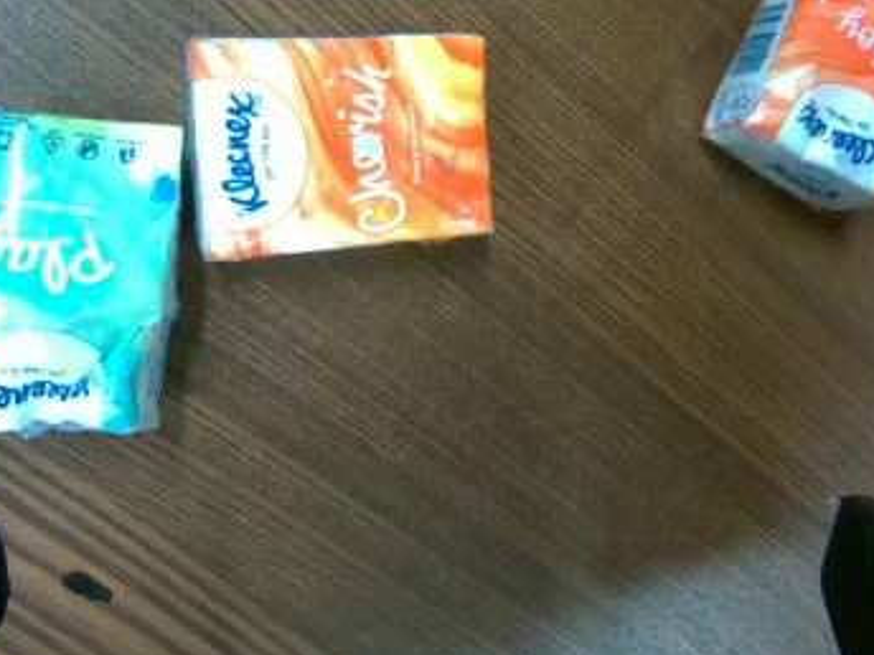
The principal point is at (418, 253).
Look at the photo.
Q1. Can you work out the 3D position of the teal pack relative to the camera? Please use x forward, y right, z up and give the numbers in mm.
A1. 173, -76, 14

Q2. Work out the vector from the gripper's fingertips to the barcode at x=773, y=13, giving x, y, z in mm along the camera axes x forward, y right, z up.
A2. 150, 108, 105

